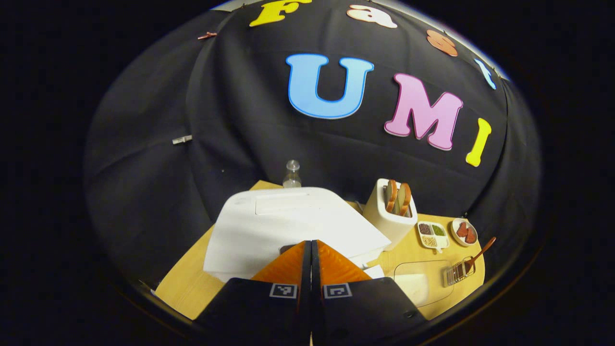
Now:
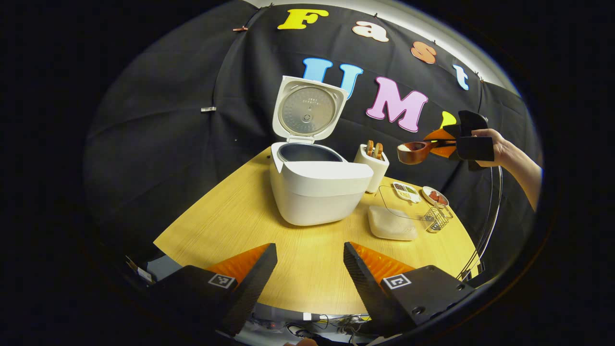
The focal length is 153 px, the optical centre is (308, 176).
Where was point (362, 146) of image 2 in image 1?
[380, 185]
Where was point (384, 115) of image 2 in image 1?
[409, 130]
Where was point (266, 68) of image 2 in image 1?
[241, 78]
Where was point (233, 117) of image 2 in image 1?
[214, 145]
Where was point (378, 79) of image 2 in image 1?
[397, 76]
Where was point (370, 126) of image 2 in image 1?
[391, 147]
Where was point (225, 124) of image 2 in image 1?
[206, 153]
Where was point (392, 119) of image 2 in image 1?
[420, 135]
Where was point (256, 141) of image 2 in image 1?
[244, 172]
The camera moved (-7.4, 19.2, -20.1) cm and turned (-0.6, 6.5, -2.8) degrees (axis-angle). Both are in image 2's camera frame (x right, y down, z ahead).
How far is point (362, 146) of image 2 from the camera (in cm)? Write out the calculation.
Same point in image 1: (380, 185)
Lens distortion: too large to triangulate
Depth by eye ≈ 66.5 cm
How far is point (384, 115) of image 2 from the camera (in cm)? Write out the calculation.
Same point in image 1: (409, 130)
Lens distortion: too large to triangulate
Depth by eye ≈ 71.0 cm
